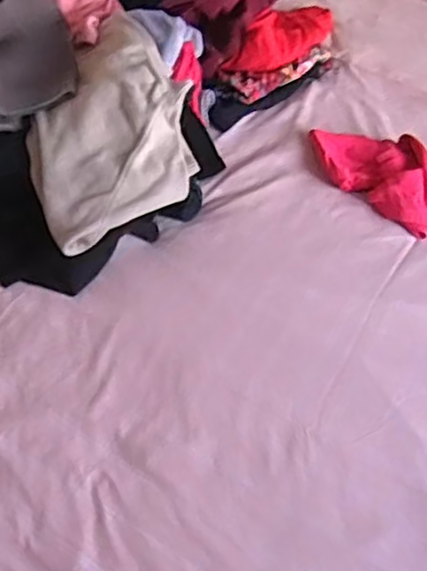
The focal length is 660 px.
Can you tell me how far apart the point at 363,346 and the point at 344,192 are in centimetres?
37.6

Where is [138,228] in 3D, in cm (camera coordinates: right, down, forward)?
(-13.8, -10.3, 120.9)

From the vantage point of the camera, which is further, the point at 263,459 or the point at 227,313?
the point at 227,313

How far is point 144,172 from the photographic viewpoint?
45.08 inches

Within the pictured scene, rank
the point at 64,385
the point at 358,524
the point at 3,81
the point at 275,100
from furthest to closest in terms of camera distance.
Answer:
the point at 275,100 → the point at 3,81 → the point at 64,385 → the point at 358,524

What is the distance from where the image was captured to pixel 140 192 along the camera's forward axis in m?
1.138

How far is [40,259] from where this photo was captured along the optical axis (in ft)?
3.768

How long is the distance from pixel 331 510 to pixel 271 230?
1.711ft

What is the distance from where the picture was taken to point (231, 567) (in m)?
0.874

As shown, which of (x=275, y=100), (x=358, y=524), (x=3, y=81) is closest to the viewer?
(x=358, y=524)

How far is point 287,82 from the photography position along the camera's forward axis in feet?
4.956

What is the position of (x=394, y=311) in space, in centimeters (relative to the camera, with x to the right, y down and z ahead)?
(31.3, 4.4, 114.9)

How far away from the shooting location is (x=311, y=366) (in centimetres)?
105.7

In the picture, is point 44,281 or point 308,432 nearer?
point 308,432

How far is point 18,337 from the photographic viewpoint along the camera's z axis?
3.489 ft

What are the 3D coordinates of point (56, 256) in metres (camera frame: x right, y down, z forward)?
(-0.275, -0.051, 1.149)

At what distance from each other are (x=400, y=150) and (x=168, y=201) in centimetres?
53.2

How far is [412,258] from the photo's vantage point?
1.239m

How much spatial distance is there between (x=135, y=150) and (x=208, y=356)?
384 mm

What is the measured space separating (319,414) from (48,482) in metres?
0.411

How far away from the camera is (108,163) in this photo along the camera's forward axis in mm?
1158

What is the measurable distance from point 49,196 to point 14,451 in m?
0.449

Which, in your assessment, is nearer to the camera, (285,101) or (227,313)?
(227,313)
